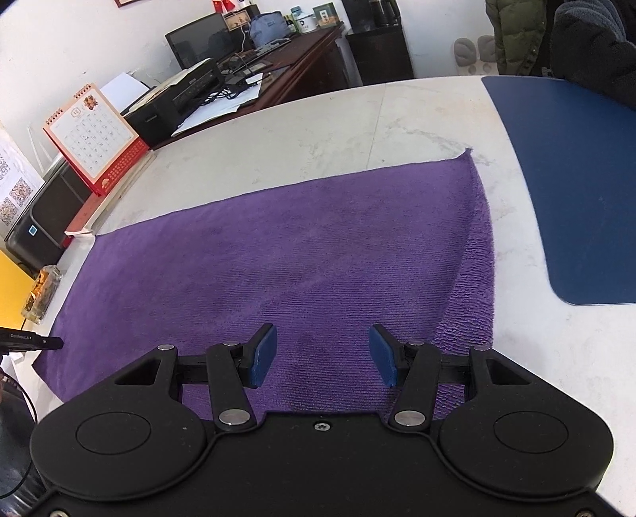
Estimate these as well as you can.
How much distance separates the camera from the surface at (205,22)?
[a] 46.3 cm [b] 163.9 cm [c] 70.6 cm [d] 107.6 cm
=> d
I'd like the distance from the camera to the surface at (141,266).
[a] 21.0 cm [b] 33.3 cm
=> b
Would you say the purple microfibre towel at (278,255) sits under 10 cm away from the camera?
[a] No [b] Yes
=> a
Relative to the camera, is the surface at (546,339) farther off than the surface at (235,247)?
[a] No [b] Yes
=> a
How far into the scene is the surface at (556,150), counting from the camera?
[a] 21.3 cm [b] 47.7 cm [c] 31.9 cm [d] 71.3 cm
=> a
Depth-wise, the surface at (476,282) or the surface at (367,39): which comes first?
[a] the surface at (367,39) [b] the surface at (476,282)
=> b
